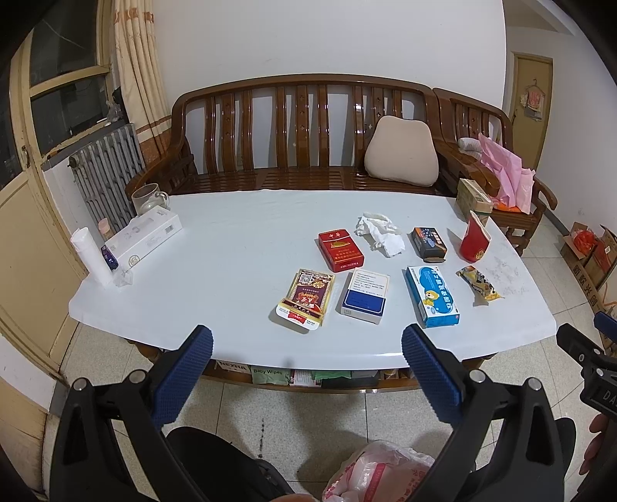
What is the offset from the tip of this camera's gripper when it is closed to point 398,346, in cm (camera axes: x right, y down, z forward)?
(12.9, 8.7, 16.8)

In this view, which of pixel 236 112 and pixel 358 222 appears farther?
pixel 236 112

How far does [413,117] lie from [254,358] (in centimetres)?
159.1

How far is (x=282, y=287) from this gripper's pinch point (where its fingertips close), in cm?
25.9

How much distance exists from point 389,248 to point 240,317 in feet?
0.946

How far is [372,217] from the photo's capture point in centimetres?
49.3

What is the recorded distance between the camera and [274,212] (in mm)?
559

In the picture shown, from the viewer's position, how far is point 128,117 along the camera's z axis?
0.878m

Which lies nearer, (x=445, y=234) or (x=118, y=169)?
(x=445, y=234)

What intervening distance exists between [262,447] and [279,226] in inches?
26.50

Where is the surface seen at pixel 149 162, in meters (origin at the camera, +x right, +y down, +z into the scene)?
(-0.935, -0.577, 1.091)

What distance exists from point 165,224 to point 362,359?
0.493 m

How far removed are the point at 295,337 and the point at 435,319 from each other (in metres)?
0.207

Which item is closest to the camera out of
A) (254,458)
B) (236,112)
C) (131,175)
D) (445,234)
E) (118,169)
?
(445,234)

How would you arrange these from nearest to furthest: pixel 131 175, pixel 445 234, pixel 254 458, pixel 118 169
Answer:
pixel 445 234, pixel 254 458, pixel 118 169, pixel 131 175

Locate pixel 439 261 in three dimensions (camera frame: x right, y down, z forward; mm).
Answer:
(258, 3, 408)

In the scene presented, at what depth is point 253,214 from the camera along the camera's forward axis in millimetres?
555

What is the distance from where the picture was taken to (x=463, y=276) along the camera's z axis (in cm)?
38.1

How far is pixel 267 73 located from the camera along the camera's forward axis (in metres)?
1.102

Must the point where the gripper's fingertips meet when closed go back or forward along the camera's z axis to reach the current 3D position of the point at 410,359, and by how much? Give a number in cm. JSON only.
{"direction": "back", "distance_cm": 3.3}

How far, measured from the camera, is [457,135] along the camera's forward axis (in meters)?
1.175

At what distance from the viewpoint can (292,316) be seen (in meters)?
0.299

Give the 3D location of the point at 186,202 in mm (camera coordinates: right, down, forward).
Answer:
(-355, -168, 624)

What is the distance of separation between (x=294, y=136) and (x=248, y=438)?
1.494 meters

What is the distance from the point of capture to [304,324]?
295 millimetres

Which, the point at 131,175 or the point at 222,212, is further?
the point at 131,175

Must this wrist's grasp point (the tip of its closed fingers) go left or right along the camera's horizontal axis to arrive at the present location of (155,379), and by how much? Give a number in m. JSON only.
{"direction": "left", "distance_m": 0.053}
